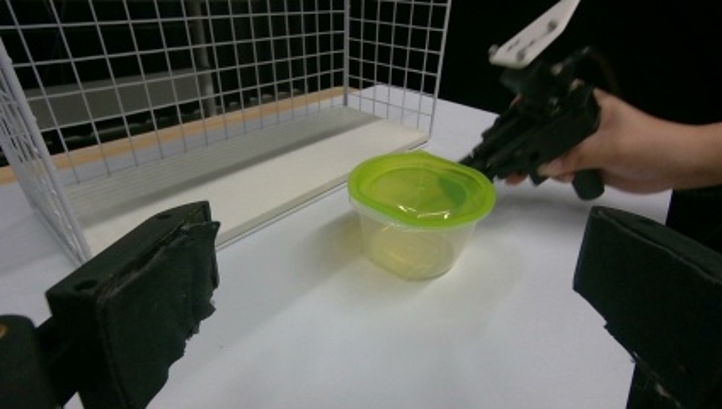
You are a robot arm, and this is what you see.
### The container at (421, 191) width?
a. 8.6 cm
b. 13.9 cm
a

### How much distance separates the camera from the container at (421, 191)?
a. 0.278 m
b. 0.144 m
a

